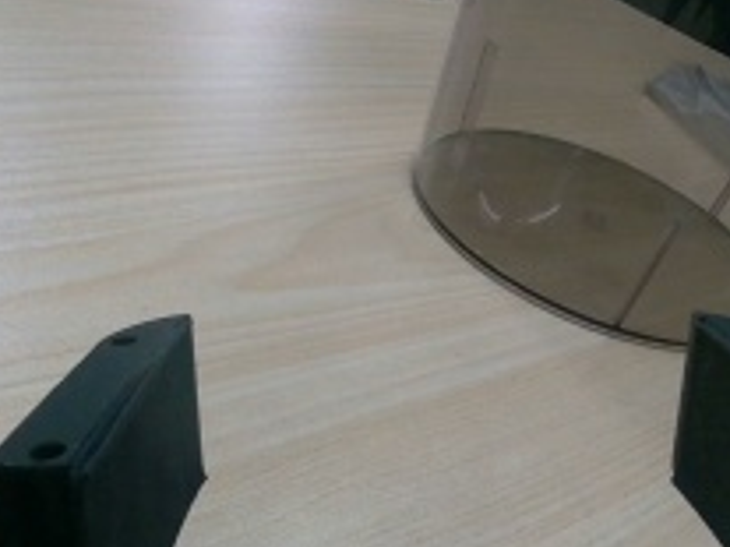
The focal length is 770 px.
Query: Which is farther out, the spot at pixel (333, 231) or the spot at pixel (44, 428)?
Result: the spot at pixel (333, 231)
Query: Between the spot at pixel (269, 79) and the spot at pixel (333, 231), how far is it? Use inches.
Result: about 4.4 inches
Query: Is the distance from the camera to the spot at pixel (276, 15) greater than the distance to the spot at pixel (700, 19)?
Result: yes
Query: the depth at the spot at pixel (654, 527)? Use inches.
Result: about 6.8 inches
